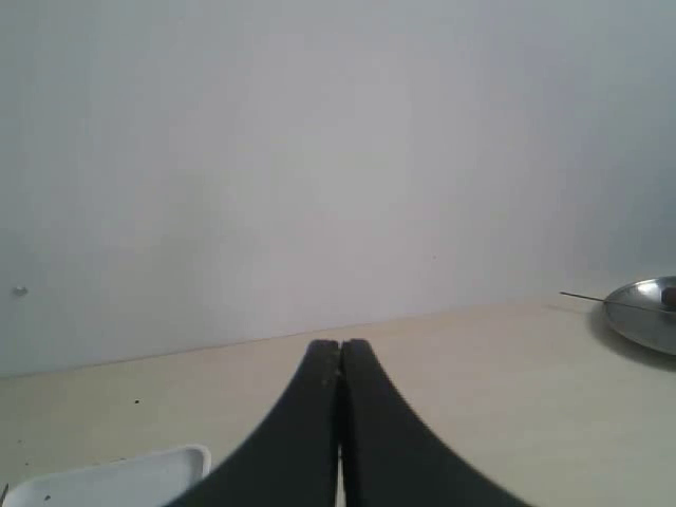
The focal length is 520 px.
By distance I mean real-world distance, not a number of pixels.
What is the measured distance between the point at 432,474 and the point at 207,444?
0.50m

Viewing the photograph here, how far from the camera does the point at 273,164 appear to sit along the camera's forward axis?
0.62m

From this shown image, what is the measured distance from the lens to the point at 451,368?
1.881ft

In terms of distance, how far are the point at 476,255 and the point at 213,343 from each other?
0.37 meters

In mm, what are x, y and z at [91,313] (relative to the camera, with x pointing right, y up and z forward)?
(-318, -106, 682)

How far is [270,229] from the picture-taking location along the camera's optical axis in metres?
0.65

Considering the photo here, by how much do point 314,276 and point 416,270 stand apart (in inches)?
5.28

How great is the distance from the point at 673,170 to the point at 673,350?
236 millimetres

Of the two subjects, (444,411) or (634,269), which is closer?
(444,411)

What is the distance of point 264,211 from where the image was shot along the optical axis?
644mm

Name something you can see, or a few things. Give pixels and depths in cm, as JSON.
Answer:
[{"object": "tray", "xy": [117, 481], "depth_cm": 48.0}, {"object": "shallow metal dish", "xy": [646, 315], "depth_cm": 61.3}, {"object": "thin rod", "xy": [581, 297], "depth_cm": 68.3}]

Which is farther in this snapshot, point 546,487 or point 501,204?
point 501,204

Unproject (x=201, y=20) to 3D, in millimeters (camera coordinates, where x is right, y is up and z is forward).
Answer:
(-145, 227, 564)

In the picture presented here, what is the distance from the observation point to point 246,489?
0.208ft

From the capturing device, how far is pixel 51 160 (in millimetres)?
611

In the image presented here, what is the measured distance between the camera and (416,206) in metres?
0.65

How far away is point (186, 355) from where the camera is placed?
69.1 cm

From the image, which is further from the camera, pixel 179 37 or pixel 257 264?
pixel 257 264
